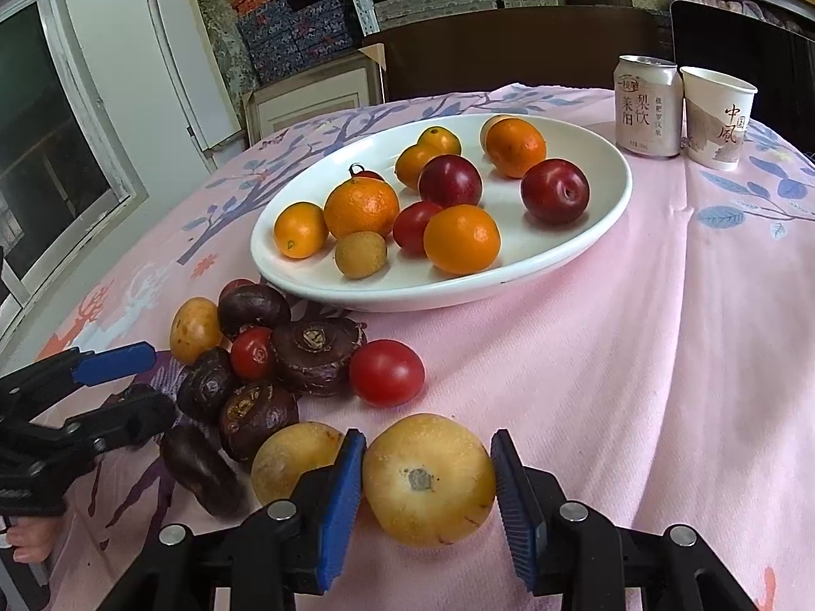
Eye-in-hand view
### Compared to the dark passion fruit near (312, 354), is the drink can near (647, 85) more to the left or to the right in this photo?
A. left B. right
B.

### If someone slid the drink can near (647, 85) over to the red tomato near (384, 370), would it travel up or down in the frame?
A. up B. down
B.

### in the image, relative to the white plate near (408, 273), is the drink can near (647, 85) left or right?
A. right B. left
A.

